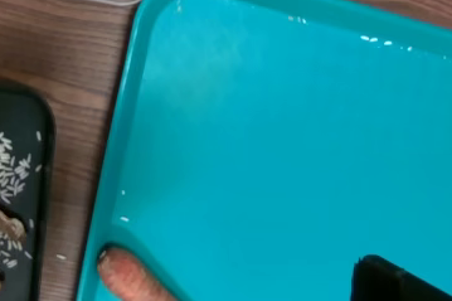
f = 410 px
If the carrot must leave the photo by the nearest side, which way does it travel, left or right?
Left.
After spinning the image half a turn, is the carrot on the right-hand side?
Yes.
